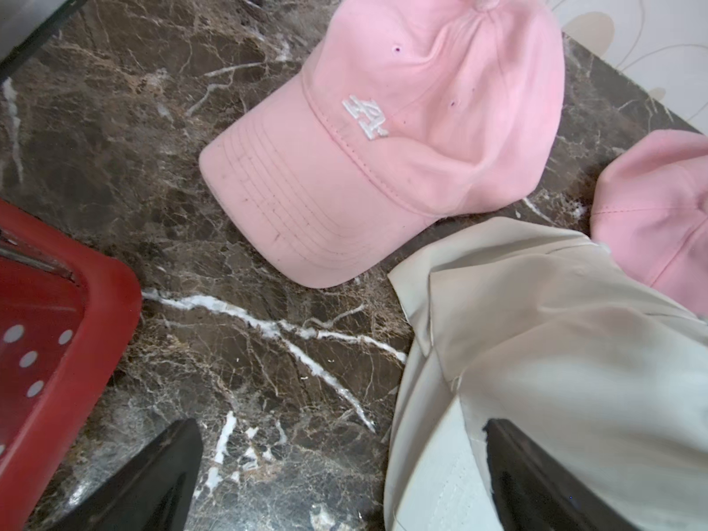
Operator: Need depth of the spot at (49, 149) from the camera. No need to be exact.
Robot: About 18 centimeters from the camera.
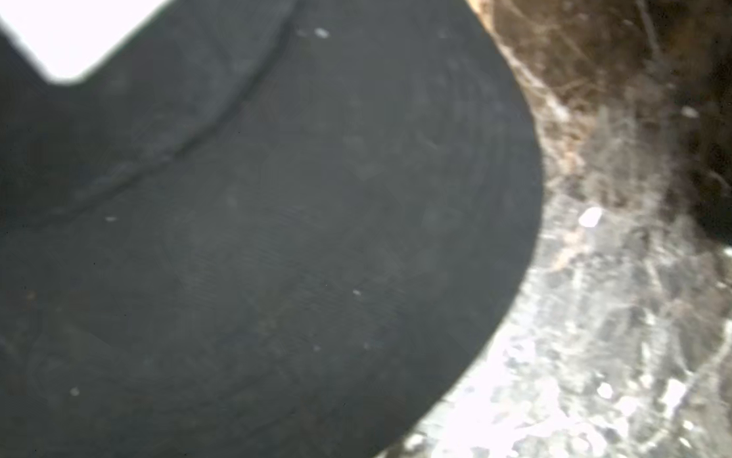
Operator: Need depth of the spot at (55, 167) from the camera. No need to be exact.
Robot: About 9 centimeters from the camera.
